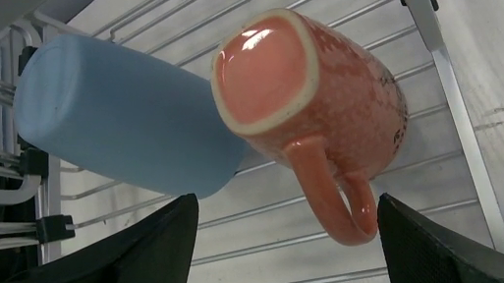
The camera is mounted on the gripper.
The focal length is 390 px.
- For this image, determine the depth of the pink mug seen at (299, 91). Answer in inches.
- 5.0 in from the camera.
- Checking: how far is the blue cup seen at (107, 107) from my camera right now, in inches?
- It's about 6.7 in away.
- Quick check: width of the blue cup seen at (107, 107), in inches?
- Probably around 2.6 in.
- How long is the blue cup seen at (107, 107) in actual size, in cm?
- close to 11.9 cm
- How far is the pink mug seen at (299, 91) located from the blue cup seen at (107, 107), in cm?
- It's about 9.3 cm.
